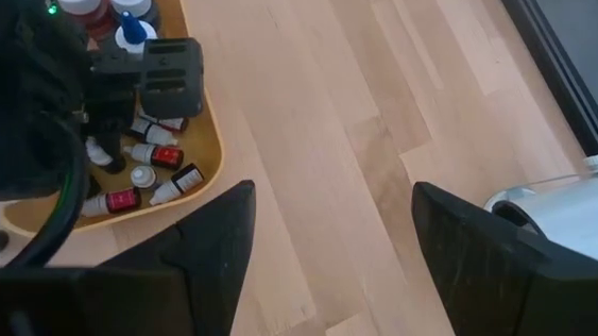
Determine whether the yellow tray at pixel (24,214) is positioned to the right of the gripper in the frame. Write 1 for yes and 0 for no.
0
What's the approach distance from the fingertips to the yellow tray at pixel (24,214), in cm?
10.0 cm
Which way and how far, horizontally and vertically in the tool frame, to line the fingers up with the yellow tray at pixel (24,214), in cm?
Left 19.8 cm / down 6.8 cm
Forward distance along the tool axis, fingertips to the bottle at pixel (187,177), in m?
0.173 m
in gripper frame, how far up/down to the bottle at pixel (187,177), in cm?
Down 7.6 cm
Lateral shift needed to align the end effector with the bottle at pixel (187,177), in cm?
Left 11.4 cm
